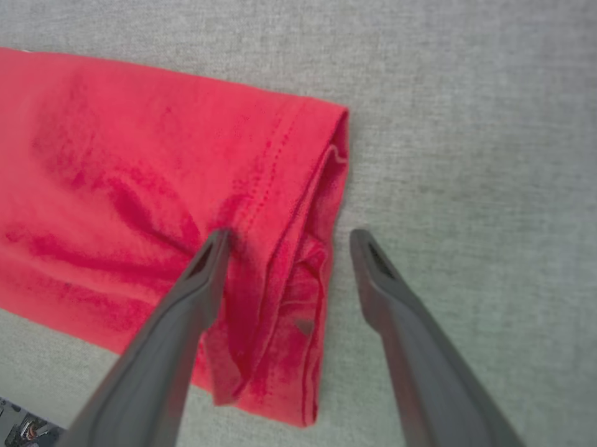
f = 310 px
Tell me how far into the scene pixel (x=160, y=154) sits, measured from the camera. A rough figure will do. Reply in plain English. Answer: 12 cm, roughly.
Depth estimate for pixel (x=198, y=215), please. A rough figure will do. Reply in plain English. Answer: It's roughly 12 cm from the lens.
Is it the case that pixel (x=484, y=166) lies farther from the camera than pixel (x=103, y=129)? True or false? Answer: False.
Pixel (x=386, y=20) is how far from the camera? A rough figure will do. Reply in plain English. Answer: Estimated at 11 cm.
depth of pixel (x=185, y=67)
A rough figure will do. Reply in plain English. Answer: Depth: 12 cm.
